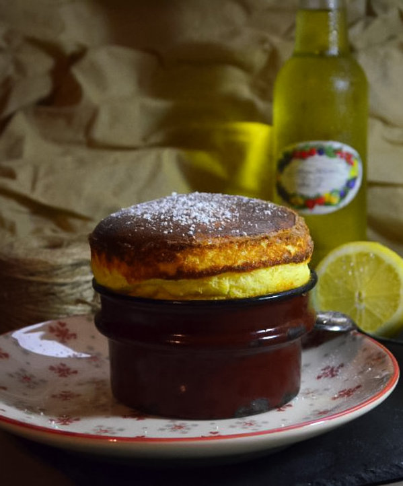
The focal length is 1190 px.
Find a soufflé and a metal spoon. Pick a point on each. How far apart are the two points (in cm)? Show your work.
Soufflé: pixel (204, 303), depth ≈ 54.6 cm
Metal spoon: pixel (334, 322), depth ≈ 61.5 cm
Gap across the image ≈ 6.9 cm
Depth gap = 61.5 − 54.6 = 6.9 cm
Distance = √(gap across the image² + depth gap²) = √(6.9² + 6.9²) = 9.8 cm
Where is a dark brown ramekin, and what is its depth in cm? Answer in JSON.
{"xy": [206, 352], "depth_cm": 55.3}
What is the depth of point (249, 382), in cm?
56.7
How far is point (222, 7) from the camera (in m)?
0.900
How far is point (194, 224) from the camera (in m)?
0.558
